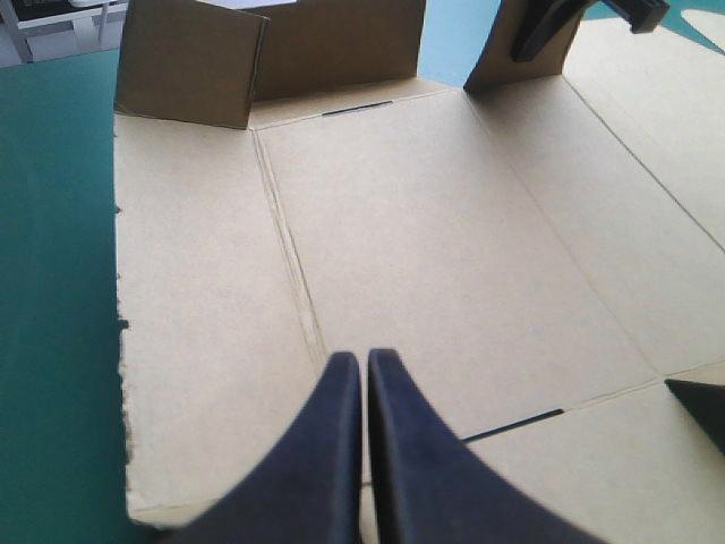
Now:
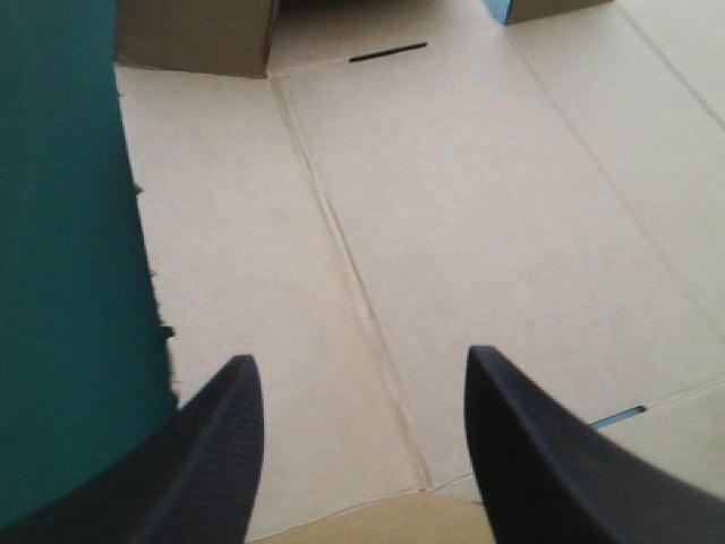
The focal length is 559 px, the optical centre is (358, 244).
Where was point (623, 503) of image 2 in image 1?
on the gripper
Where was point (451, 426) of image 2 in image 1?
hidden
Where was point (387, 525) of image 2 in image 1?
out of view
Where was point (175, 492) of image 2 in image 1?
on the gripper
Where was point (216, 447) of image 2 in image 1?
on the gripper
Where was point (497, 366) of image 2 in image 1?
on the gripper
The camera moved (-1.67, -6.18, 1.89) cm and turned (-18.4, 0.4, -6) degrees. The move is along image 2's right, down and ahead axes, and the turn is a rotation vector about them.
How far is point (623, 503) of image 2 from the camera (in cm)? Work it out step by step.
Match in image 1: it moves with the camera, so can't triangulate
Depth: about 6.4 cm
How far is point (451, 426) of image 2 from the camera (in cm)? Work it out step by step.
Match in image 1: hidden, so can't triangulate
Depth: about 26.7 cm
